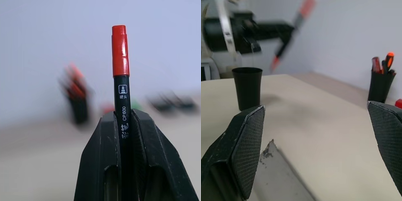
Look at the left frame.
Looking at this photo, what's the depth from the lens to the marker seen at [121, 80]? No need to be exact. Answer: 10 cm
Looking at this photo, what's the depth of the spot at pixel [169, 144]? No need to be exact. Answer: 7 cm
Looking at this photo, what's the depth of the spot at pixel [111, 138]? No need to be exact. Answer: 7 cm
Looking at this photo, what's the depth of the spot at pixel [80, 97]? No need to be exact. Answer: 49 cm
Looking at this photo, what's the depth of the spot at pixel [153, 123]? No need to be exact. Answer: 8 cm
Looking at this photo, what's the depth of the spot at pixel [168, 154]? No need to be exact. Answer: 6 cm
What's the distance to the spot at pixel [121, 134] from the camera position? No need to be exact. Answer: 9 cm
